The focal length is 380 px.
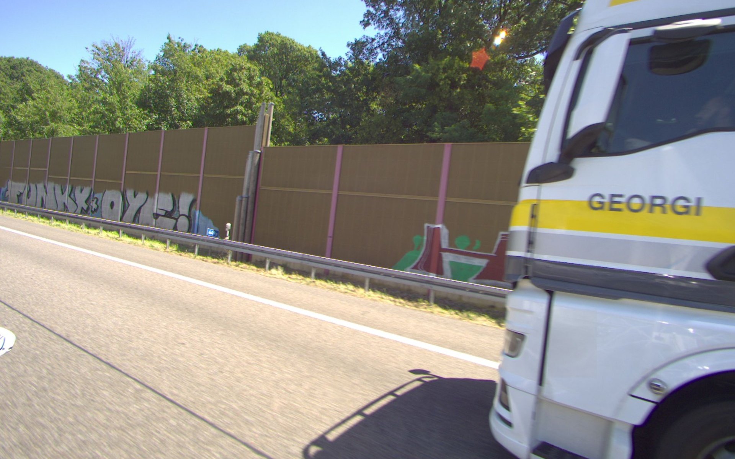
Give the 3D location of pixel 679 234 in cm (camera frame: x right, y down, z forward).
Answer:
(178, -3, 217)

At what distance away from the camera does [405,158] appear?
1206 cm

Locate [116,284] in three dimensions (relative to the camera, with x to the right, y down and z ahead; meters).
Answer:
(-4.93, 0.85, 7.39)

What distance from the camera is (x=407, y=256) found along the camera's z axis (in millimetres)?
11877

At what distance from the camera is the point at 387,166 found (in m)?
12.4

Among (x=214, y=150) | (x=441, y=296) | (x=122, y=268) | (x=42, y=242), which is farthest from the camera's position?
(x=214, y=150)

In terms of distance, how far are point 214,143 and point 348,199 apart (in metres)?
10.2

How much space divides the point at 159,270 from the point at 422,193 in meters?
7.67

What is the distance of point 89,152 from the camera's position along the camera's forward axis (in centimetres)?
2665

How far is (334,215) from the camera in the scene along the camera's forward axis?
13.4 metres

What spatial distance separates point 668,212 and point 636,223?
0.17 meters

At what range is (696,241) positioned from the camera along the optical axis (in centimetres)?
211

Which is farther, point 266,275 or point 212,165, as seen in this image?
point 212,165

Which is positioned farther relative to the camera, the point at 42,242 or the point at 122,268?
the point at 42,242

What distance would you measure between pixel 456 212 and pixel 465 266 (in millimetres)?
1536

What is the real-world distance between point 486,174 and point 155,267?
9.57m

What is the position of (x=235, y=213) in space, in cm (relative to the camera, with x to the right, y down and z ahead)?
(-660, -125, 1861)

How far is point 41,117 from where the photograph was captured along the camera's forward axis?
111 feet

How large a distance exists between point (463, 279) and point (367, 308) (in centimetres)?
384

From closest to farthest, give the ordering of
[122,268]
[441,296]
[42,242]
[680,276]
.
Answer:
[680,276] < [122,268] < [441,296] < [42,242]

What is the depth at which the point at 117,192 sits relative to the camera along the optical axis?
79.9ft

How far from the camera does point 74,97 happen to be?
4234cm

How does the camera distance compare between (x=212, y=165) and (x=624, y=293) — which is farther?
(x=212, y=165)
